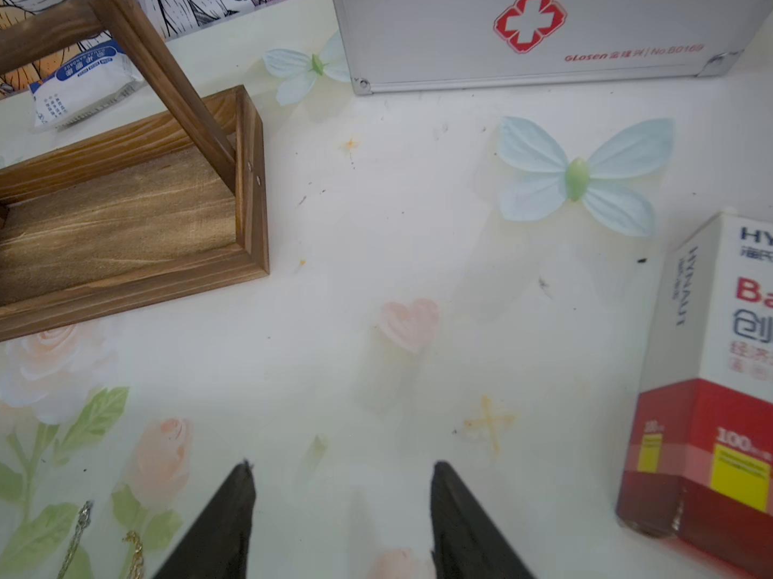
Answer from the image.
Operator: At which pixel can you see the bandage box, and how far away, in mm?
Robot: (754,381), 138 millimetres
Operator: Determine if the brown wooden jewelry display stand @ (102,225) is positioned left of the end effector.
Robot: yep
